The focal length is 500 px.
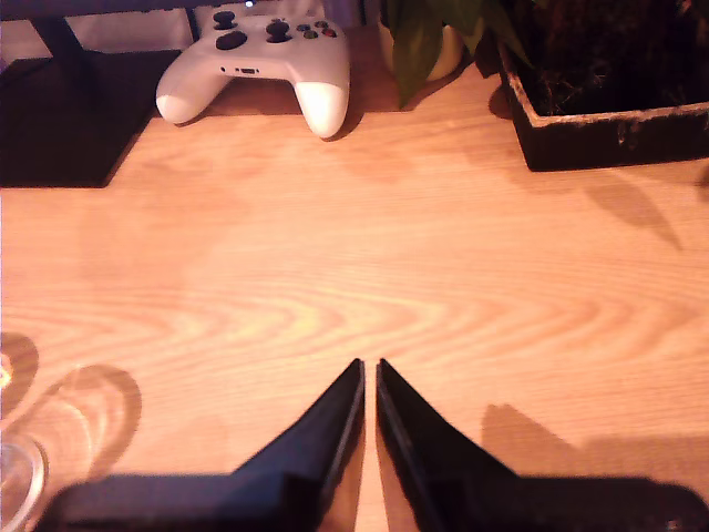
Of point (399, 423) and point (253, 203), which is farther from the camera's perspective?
point (253, 203)

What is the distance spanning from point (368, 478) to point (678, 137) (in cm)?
26.0

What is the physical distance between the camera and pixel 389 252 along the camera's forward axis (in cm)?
30.1

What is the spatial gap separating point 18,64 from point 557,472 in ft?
1.958

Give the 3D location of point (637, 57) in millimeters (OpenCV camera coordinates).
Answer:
(188, -142, 344)

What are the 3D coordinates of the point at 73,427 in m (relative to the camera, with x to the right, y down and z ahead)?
(-0.146, 0.082, 0.258)

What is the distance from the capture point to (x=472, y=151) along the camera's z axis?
1.141 feet

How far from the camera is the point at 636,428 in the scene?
22.0 cm

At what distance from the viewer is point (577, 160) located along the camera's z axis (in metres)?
0.314

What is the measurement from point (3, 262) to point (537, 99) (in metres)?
0.377

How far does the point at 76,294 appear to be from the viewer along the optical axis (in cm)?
31.4

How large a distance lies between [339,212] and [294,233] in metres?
0.033

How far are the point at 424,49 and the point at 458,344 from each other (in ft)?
0.720

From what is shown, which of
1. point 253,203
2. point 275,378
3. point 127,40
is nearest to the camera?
point 275,378

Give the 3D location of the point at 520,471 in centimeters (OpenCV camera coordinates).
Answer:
(6.8, 8.8, 21.6)

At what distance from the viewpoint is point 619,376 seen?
23.5cm

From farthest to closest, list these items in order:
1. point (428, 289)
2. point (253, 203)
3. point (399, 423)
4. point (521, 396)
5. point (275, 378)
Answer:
1. point (253, 203)
2. point (428, 289)
3. point (275, 378)
4. point (521, 396)
5. point (399, 423)

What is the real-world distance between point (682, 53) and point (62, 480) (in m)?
0.438

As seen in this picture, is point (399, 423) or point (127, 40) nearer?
point (399, 423)

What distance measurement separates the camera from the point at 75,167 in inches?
15.31

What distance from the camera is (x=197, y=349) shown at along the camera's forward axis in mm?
276

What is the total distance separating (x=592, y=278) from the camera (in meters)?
0.271

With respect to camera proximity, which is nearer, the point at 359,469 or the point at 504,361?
the point at 359,469
